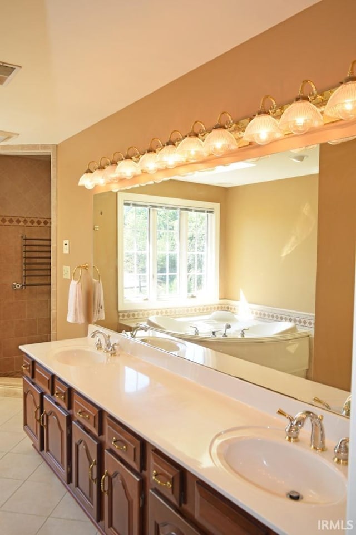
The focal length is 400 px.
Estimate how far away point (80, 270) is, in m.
3.269
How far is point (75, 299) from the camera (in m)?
3.146
